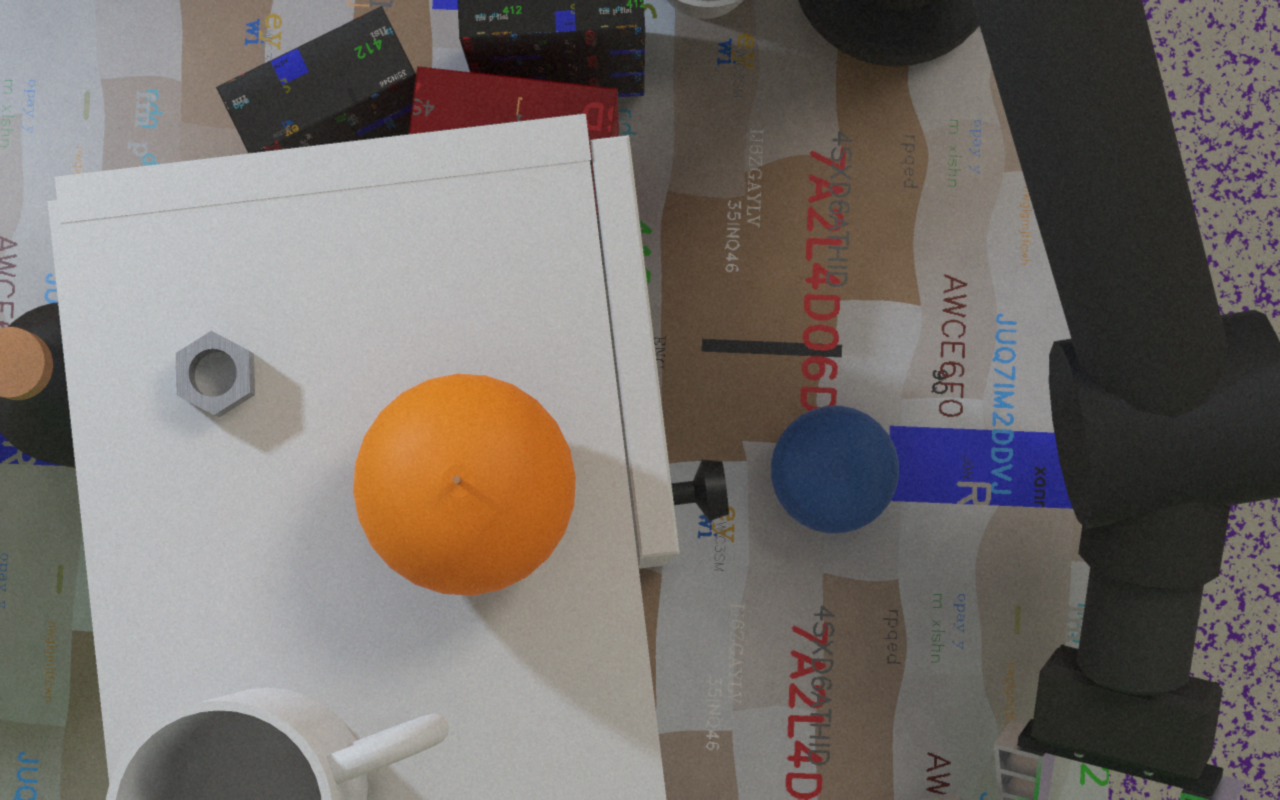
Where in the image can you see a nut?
[191, 361]

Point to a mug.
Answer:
(262, 751)

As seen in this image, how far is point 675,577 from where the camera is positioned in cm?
145.1

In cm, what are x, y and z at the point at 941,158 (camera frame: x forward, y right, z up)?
(146.7, 16.2, 13.0)

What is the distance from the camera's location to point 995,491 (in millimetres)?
1455

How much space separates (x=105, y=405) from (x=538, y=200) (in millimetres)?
170

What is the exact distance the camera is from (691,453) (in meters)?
1.456

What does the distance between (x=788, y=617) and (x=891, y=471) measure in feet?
0.343

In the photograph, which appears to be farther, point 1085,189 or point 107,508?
point 1085,189

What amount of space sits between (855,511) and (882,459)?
30 mm

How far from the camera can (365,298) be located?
0.969 m

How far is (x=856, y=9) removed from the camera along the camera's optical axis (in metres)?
1.437

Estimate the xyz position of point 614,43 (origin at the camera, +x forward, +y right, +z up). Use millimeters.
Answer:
(1323, -12, 173)

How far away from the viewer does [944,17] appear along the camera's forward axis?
4.714ft

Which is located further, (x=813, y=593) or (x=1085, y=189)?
(x=813, y=593)

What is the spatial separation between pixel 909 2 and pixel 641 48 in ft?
0.537

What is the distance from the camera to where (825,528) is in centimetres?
140.9

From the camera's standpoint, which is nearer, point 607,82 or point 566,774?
point 566,774

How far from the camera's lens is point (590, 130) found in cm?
128.9
